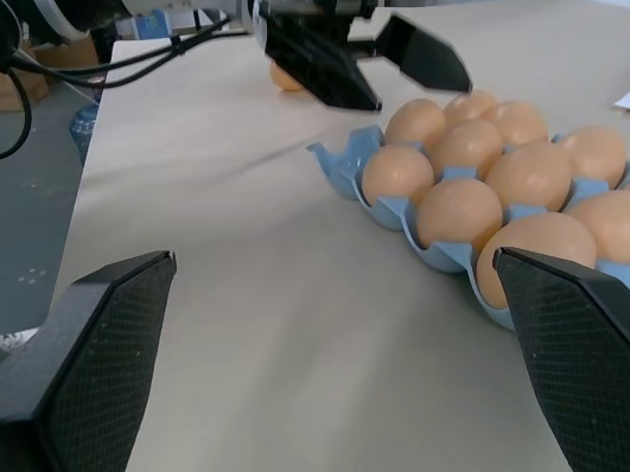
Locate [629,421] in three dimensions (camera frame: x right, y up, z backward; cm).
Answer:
(4.3, -2.5, -6.3)

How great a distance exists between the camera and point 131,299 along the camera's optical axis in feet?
0.26

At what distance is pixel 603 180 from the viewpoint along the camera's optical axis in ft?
0.82

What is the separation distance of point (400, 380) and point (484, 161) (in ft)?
0.46

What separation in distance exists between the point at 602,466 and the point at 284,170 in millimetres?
301

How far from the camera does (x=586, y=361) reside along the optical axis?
0.238ft

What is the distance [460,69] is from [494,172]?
0.07m

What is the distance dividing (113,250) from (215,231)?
62 millimetres

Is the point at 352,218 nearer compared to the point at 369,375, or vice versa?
the point at 369,375

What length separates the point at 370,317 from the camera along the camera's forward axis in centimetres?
23.0

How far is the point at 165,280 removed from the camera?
0.329 feet

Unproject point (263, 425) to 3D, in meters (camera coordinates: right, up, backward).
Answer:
(-0.020, -0.074, -0.185)

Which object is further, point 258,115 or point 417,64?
point 258,115

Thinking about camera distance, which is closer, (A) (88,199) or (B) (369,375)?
(B) (369,375)

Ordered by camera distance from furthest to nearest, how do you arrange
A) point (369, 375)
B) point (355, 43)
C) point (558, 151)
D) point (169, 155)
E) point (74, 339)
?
1. point (169, 155)
2. point (355, 43)
3. point (558, 151)
4. point (369, 375)
5. point (74, 339)

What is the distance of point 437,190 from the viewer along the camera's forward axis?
0.24m

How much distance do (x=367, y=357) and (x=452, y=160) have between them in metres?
0.13

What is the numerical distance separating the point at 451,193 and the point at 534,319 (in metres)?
0.14

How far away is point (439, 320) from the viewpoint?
0.23 meters

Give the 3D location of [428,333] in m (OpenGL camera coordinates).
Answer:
(0.053, -0.046, -0.221)

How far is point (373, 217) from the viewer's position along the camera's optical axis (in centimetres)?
29.8

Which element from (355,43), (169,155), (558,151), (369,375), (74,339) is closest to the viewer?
(74,339)

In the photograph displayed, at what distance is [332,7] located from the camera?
0.843 ft
